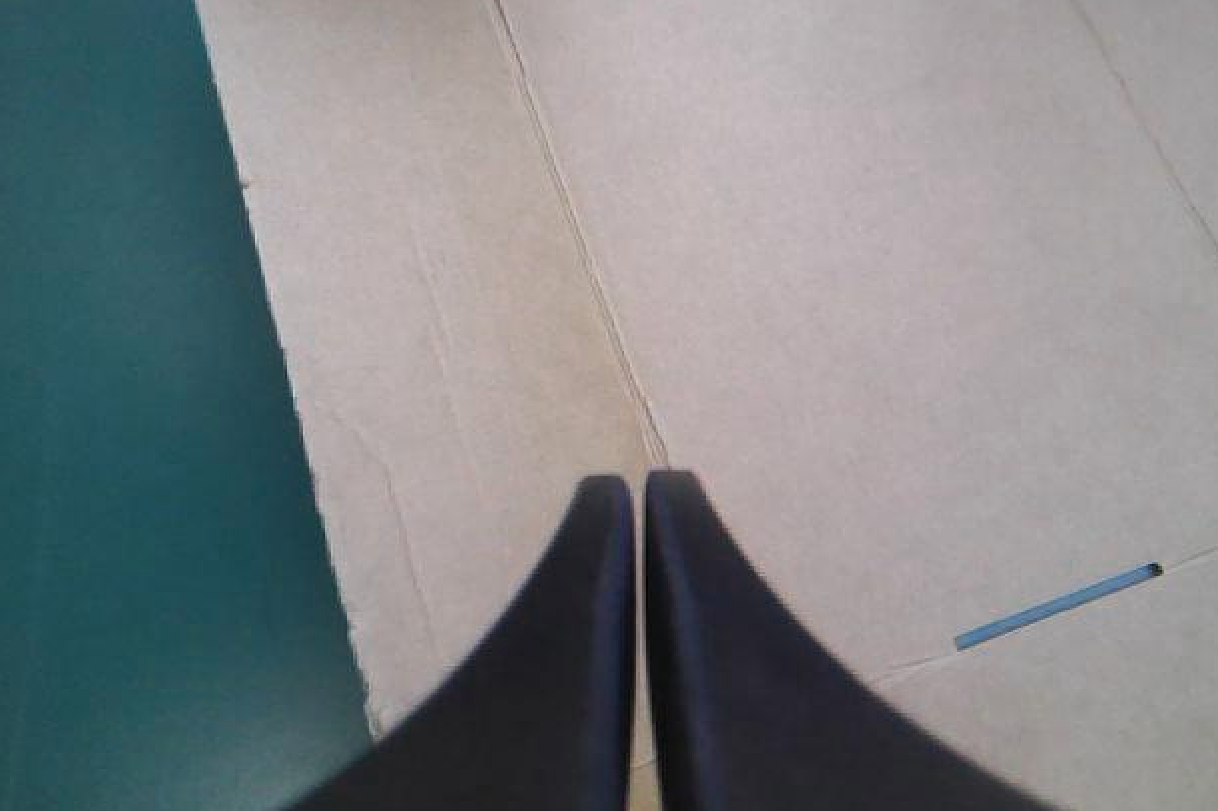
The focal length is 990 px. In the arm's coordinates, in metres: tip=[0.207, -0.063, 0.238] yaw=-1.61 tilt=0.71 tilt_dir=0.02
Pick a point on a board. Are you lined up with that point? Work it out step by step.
Board: at (837, 255)
Where the gripper would land, going straight down: (671, 603)
Error right in the image ≈ 0.056 m
Error up in the image ≈ 0.101 m
Image right, in the arm's axes = (cos(yaw), sin(yaw)) = (cos(-1.61), sin(-1.61)) = (-0.039, -0.999)
Image up, in the arm's axes = (-sin(yaw), cos(yaw)) = (0.999, -0.039)
Move = error right × image right + error up × image up = 0.056 × (-0.039, -0.999) + 0.101 × (0.999, -0.039) = (0.099, -0.060) m
New position = tip + move = (0.207, -0.063) + (0.099, -0.060) = (0.306, -0.123) m
Distance to move = √(0.099² + (-0.060)²) = 0.116 m
Lined up (within 0.02 m)? 0.116 ≥ 0.02, so no
